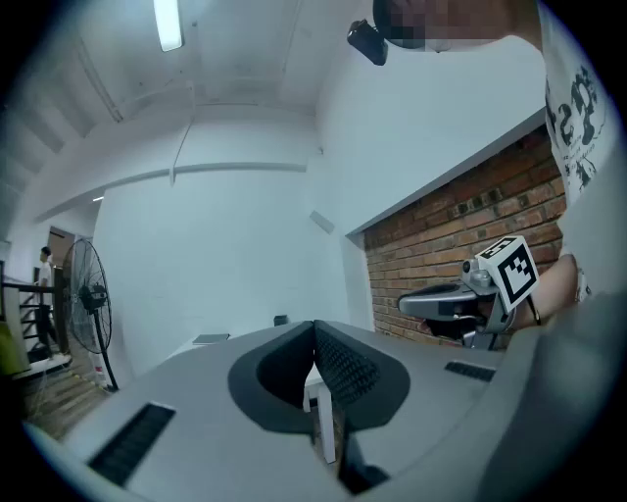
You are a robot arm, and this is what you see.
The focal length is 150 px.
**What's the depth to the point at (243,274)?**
Approximately 1.072 metres

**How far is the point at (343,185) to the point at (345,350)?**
Approximately 1.319 metres

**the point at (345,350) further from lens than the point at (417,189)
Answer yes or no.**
No

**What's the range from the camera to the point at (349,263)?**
Approximately 1.162 metres

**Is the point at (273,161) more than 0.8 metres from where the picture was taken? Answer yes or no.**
Yes

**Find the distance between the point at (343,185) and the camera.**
Approximately 1.212 metres

